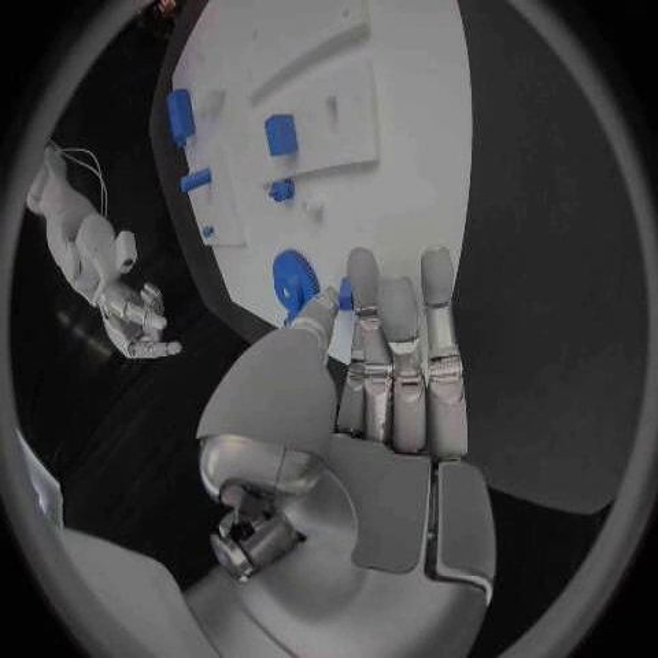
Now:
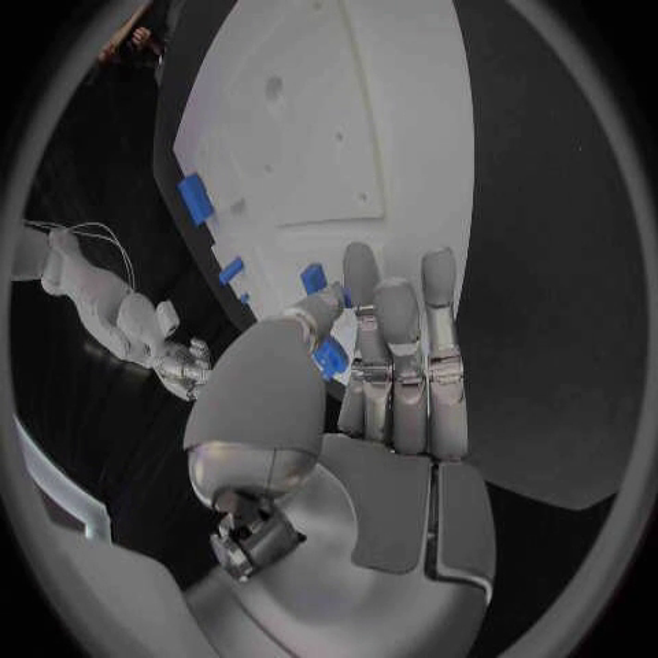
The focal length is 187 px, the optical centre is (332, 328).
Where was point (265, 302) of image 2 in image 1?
[228, 232]
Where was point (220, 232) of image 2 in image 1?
[196, 159]
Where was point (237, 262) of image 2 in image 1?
[205, 172]
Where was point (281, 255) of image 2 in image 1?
[252, 149]
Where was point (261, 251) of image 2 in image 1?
[232, 157]
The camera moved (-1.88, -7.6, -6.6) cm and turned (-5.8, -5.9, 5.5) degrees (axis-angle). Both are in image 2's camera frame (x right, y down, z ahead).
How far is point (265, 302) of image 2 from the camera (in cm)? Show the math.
Match in image 1: (228, 232)
Lens distortion: too large to triangulate
Estimated depth ≈ 27.7 cm
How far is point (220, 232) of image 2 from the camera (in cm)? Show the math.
Match in image 1: (196, 159)
Lens distortion: too large to triangulate
Estimated depth ≈ 25.6 cm
